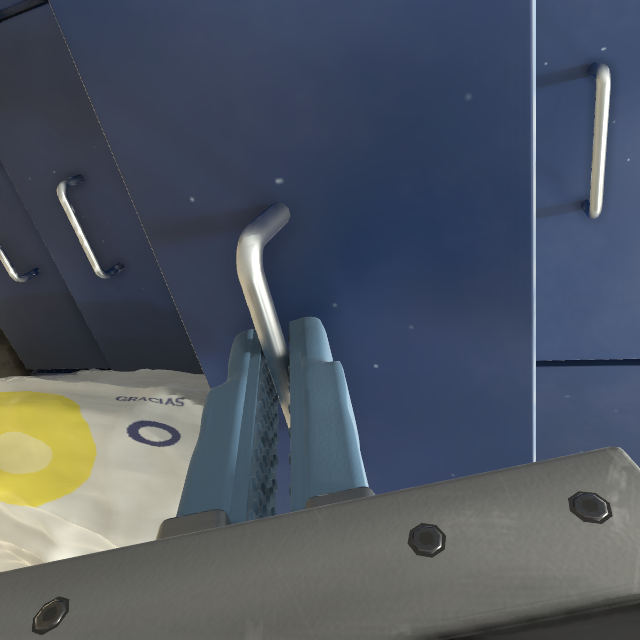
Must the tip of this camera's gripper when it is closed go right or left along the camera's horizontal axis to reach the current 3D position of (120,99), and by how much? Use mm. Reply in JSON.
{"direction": "left", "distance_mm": 48}

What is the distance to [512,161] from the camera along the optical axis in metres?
0.12

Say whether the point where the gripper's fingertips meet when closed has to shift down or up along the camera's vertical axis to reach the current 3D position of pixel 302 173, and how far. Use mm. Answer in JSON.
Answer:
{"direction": "up", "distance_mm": 53}

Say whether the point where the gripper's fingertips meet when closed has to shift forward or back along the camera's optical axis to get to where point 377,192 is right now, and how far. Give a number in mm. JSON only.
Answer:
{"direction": "back", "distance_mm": 22}

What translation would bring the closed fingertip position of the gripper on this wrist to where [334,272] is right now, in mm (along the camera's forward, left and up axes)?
(-5, -17, 25)

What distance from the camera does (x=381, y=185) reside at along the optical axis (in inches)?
5.12

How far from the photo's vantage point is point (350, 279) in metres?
0.15

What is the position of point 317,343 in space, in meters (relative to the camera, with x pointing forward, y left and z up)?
(0.132, 0.001, -0.007)

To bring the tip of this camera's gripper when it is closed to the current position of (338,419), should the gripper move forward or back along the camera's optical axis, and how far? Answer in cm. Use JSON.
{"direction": "back", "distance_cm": 5.3}

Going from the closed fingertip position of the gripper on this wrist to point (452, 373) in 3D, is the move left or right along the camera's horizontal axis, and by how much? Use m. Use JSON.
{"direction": "right", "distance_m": 0.057}

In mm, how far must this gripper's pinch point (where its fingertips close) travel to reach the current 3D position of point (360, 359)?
29

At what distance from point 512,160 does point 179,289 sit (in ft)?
0.39

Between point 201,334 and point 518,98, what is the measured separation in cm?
13.1

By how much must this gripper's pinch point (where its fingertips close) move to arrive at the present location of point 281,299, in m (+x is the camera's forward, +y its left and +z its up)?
(0.006, 0.001, 0.017)

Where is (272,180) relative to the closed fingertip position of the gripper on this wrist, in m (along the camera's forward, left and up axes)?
(-0.015, 0.002, 0.052)

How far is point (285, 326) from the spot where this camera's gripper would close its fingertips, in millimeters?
14

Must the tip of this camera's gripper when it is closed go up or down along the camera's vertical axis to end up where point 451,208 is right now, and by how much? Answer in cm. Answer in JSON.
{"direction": "up", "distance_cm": 4.1}

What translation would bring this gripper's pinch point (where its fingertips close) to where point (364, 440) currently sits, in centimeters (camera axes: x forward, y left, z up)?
(3.0, -3.0, -3.9)

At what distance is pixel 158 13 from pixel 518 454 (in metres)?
0.18

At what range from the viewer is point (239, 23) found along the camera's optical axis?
11.9 centimetres
